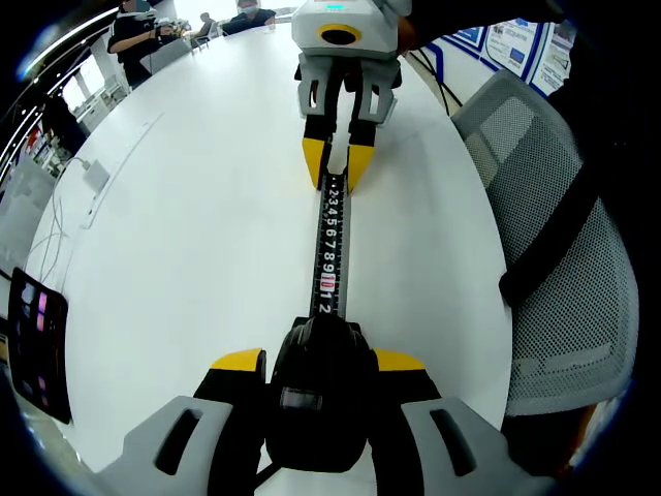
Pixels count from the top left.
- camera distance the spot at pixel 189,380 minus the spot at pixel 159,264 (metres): -0.04
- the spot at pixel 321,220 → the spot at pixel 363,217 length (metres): 0.04
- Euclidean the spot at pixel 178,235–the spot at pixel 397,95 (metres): 0.41
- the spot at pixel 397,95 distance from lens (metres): 0.31
